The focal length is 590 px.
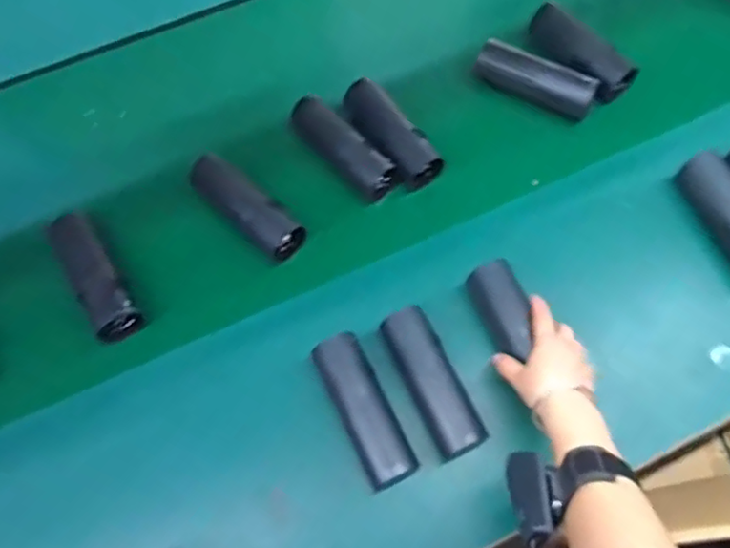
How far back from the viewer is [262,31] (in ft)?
3.485

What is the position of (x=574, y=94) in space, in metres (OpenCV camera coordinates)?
(0.281, -0.240, 0.775)

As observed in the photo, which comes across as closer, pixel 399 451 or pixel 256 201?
pixel 399 451

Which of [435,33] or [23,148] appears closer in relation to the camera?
[23,148]

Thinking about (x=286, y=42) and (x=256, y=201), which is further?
(x=286, y=42)

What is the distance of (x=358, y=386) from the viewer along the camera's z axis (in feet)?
2.108

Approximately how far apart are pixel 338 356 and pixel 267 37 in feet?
2.229

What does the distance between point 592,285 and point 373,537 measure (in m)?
0.404

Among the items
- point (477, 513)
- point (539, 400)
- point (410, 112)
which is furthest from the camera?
point (410, 112)

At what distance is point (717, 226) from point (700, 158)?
0.293 feet

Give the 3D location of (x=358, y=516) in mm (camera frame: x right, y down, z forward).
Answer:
(-7, 263, 644)

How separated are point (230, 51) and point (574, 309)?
72.1 centimetres

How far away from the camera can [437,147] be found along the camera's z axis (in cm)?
85.8

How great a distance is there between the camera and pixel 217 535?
64.8cm

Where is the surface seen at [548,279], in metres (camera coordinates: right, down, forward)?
(0.238, 0.007, 0.755)

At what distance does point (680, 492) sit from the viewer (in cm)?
69.0

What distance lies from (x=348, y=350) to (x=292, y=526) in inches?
7.80

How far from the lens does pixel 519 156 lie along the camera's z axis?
2.835 ft

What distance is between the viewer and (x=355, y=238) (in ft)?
2.890

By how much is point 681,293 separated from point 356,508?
46.8cm

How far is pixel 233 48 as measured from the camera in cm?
103.8

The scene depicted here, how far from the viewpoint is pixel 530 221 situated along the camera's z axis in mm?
782

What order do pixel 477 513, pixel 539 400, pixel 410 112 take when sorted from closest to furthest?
1. pixel 539 400
2. pixel 477 513
3. pixel 410 112
